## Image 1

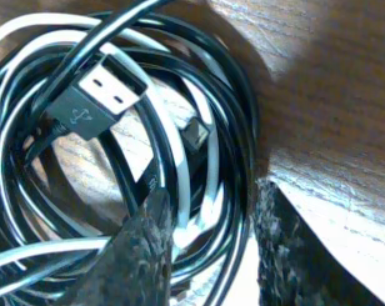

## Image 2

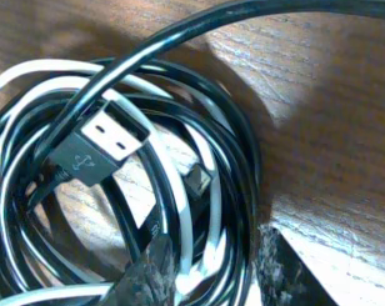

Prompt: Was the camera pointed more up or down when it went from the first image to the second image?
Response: Up

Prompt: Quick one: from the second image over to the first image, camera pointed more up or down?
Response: Down

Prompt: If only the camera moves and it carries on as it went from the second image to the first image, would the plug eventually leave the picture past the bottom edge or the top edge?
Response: The top edge

